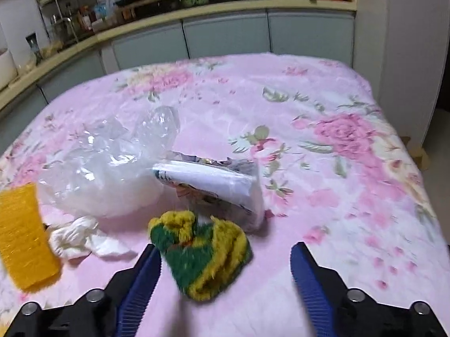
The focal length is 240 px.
Before I do anything, I need to know how wide the scrunched green-and-yellow scouring sponge @ (204, 257) is. Give it in centimetres. No need to be exact.
Answer:
5 cm
Camera-to-scrunched green-and-yellow scouring sponge @ (204, 257) range?
Options: 78 cm | 13 cm | 23 cm | 43 cm
Answer:
13 cm
